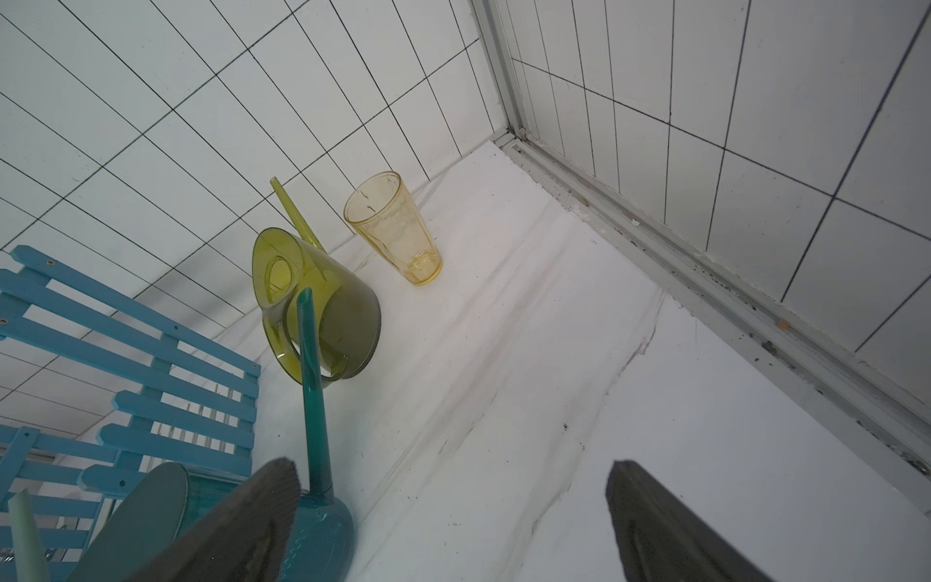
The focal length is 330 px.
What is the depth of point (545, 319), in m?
0.366
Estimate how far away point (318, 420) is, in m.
0.291
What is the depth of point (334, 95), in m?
0.517
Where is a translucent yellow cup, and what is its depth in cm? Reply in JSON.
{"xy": [383, 215], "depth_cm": 36.8}
